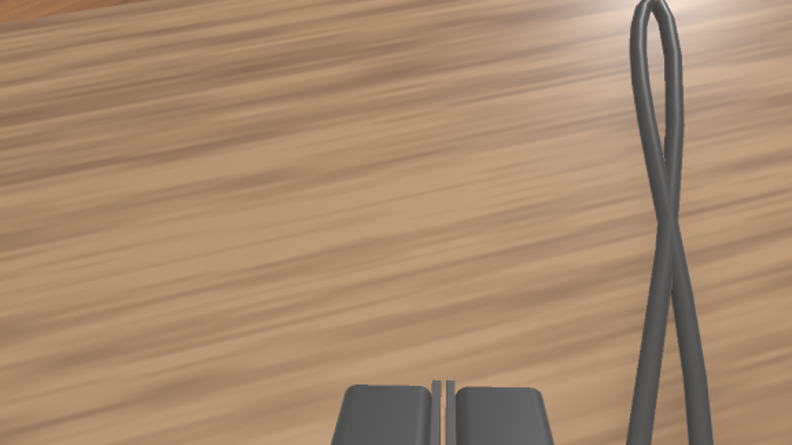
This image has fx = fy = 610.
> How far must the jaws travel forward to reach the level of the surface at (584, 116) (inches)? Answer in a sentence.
Ignoring sideways offset, the surface at (584, 116) is ahead of the fingertips along the approach axis by 5 inches.
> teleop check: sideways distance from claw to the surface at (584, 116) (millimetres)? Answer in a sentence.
The arm's lateral step to align the jaws with the surface at (584, 116) is 46 millimetres to the right.
